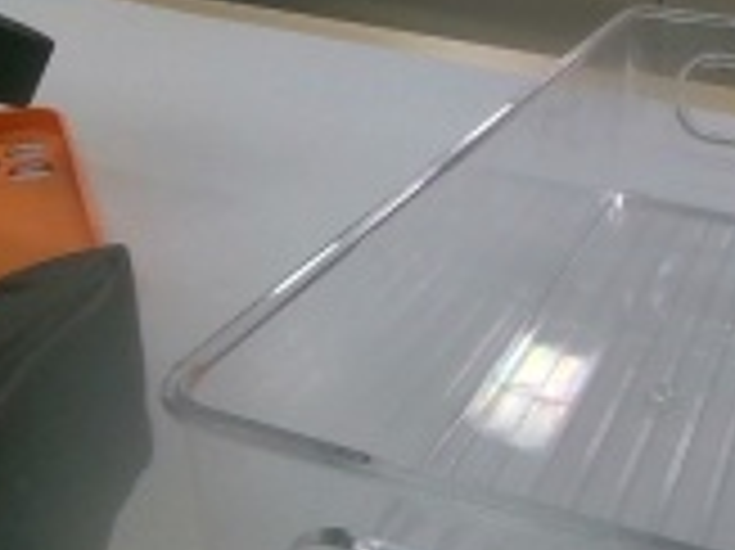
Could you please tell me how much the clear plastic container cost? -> I'm sorry, but the price of the container can't be told from this photo.
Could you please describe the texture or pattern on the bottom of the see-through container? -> The bottom of the container has a pattern of parallel ridges or lines.
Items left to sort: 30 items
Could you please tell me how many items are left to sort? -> 30 items are left.
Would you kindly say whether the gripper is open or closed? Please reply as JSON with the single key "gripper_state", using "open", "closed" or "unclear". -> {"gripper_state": "unclear"}
Let me know the depth of the bin near (592, 326). Report lengths in cm. -> Looking through the camera, the bin near (592, 326) is about 28.6cm away.
distance from camera to pixel (516, 200) (cm)? -> The distance between the camera and pixel (516, 200) comes out to 26.1cm.
